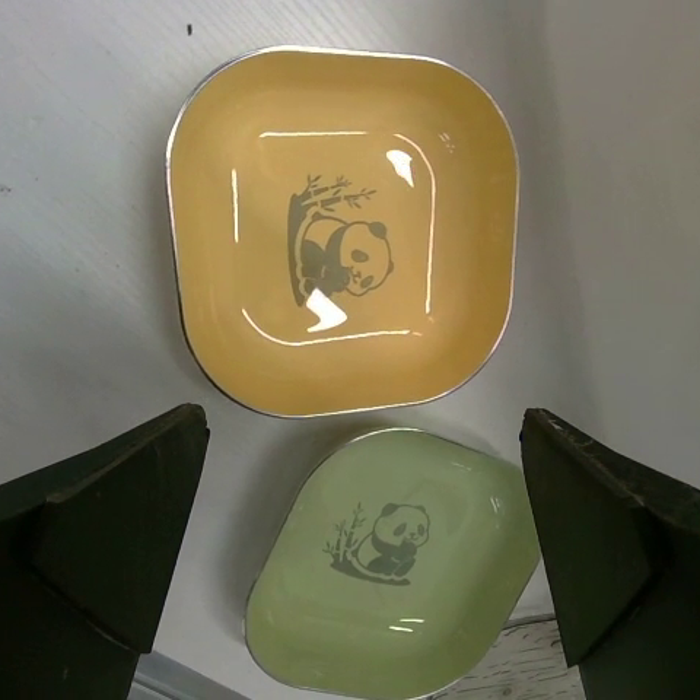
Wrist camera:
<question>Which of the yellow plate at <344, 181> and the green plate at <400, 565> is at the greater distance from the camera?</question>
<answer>The green plate</answer>
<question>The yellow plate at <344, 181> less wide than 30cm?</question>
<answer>Yep</answer>
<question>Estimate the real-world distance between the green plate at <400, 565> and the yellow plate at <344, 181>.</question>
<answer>Roughly 20.5cm</answer>
